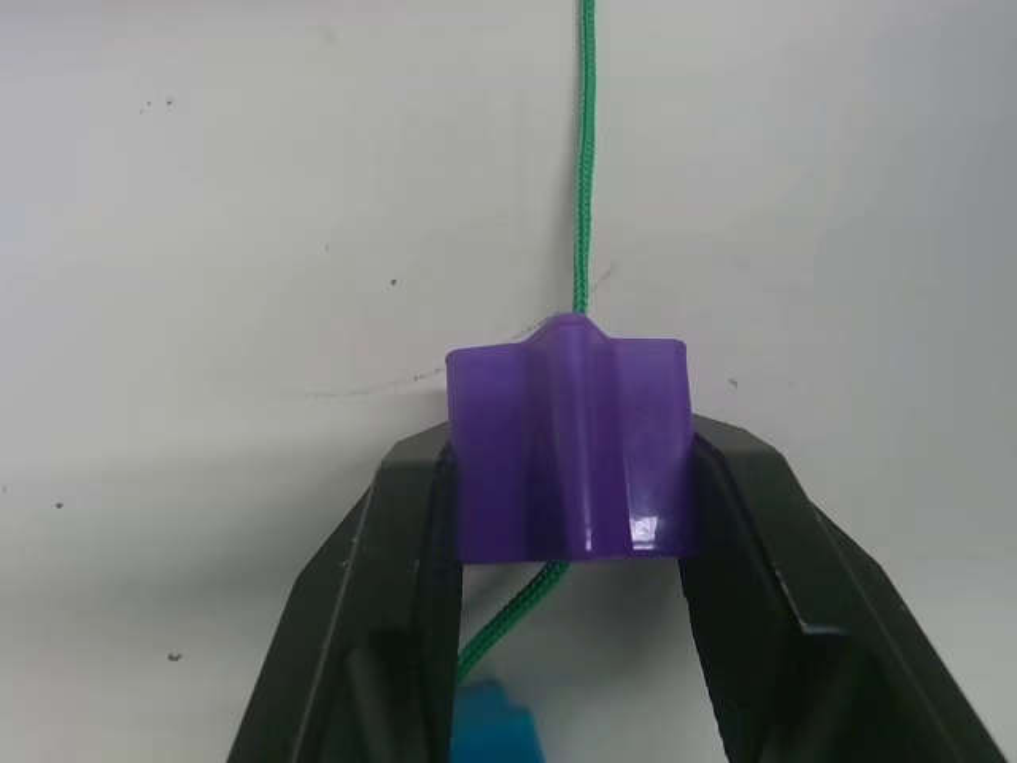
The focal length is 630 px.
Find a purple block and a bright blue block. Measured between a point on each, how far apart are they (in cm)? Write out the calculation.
Purple block: at (571, 437), depth ≈ 7.6 cm
Bright blue block: at (494, 733), depth ≈ 8.5 cm
Gap in the image plane ≈ 4.3 cm
Depth gap = 8.5 − 7.6 = 0.9 cm
Distance = √(gap in the image plane² + depth gap²) = √(4.3² + 0.9²) = 4.4 cm
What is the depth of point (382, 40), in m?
0.121
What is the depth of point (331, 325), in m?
0.110
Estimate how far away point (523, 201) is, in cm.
11.3
